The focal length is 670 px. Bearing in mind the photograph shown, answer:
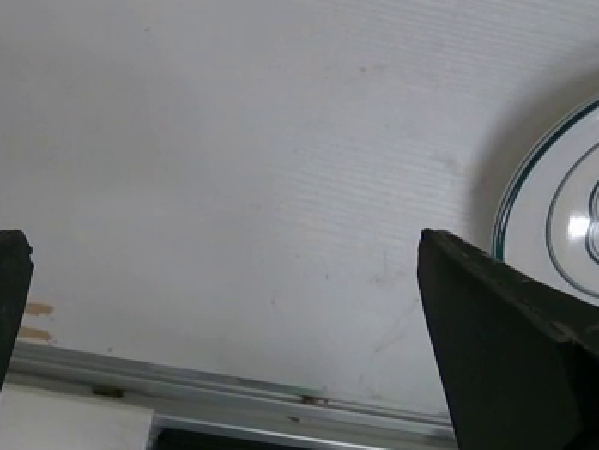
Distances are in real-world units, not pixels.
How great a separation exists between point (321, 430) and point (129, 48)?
278mm

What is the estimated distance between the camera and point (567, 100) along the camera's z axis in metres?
0.359

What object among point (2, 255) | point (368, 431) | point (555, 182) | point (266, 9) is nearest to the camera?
point (2, 255)

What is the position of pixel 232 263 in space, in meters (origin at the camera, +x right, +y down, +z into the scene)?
(-0.039, 0.022, 0.389)

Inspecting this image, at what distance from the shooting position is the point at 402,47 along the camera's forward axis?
1.100 feet

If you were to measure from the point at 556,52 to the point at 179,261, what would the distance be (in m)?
0.231

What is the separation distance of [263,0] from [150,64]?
0.213 ft

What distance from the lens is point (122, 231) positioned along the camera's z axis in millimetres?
372

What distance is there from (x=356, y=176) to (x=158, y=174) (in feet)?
0.351

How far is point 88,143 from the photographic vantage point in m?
0.346

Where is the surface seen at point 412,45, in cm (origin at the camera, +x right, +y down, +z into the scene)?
(5.6, -9.0, 33.6)

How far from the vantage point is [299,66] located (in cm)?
33.5

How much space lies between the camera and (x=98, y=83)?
0.330 metres

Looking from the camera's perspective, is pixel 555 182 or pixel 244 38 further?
pixel 555 182

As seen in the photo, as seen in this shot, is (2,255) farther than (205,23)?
No

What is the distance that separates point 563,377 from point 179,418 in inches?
15.33

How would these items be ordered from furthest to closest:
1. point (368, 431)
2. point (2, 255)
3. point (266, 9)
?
point (368, 431), point (266, 9), point (2, 255)

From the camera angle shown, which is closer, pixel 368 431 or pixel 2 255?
pixel 2 255

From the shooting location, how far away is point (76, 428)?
1.433ft

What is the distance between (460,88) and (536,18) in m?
0.049

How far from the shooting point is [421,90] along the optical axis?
34.8cm

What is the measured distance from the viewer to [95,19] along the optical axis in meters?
0.314

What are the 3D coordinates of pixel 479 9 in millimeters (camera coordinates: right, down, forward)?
(88, -106, 330)
